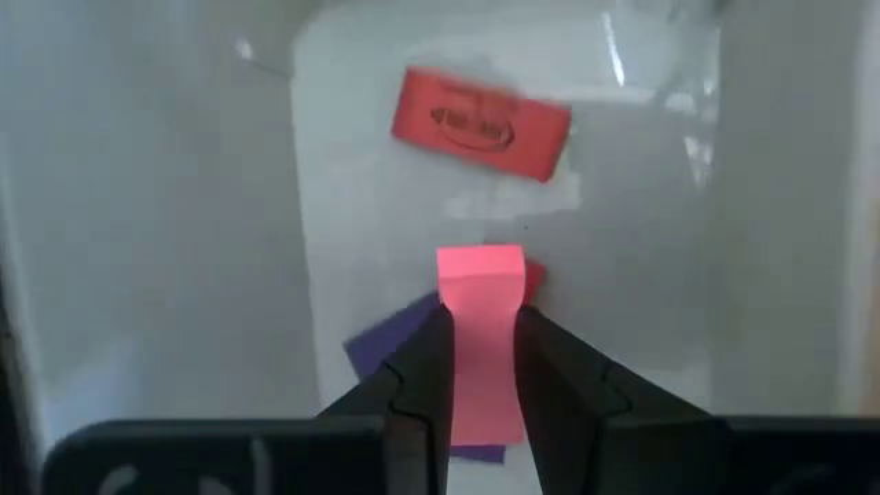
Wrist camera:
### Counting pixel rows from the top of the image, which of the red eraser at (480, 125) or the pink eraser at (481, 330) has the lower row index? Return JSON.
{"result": "the red eraser"}

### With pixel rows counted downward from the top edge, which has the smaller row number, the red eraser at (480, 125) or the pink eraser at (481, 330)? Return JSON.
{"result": "the red eraser"}

